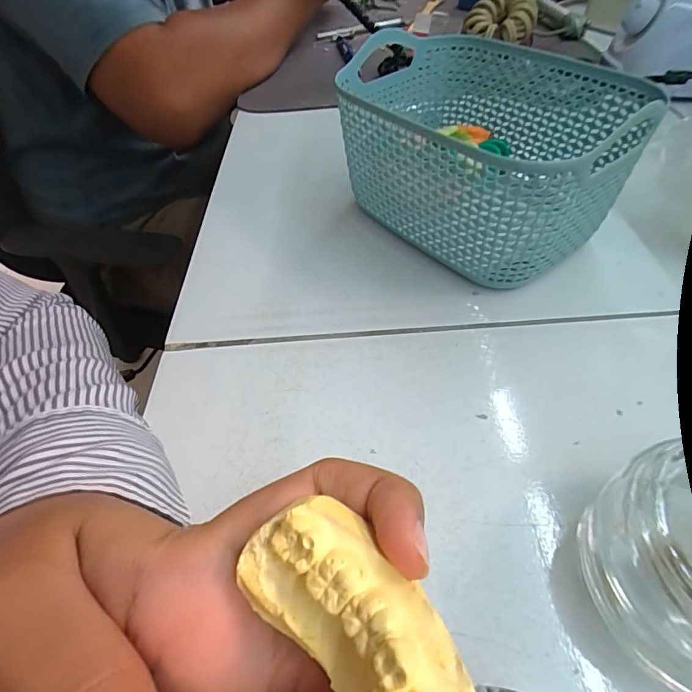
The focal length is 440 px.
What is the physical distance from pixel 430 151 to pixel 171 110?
0.352 meters

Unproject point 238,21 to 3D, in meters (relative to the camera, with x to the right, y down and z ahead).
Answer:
(-0.109, -0.329, 0.446)

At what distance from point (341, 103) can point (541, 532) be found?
23.9 cm

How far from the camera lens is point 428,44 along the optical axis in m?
0.288

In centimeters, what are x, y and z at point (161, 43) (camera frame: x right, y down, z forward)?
(-16.9, -27.6, 40.2)

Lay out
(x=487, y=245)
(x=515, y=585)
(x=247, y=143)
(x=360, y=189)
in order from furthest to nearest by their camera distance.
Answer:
1. (x=247, y=143)
2. (x=360, y=189)
3. (x=487, y=245)
4. (x=515, y=585)

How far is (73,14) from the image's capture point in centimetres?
39.2

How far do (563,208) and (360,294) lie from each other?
114mm

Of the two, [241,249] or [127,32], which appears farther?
[127,32]

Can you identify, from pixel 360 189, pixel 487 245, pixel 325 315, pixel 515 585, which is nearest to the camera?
pixel 515 585

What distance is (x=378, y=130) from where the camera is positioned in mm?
238

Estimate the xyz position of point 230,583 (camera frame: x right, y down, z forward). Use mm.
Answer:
(-24, 49, 91)

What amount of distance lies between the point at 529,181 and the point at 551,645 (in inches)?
6.97

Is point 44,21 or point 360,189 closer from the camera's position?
point 360,189

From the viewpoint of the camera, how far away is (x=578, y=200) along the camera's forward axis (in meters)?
0.207

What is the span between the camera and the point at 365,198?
29.0 centimetres

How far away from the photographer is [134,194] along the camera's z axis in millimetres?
628

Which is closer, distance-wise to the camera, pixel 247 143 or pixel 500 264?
pixel 500 264

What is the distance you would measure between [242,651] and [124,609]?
0.083ft

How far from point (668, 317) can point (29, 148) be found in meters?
0.734

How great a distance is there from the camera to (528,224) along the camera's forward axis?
0.685ft

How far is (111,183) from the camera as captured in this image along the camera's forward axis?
0.607m

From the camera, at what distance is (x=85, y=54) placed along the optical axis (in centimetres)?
41.6
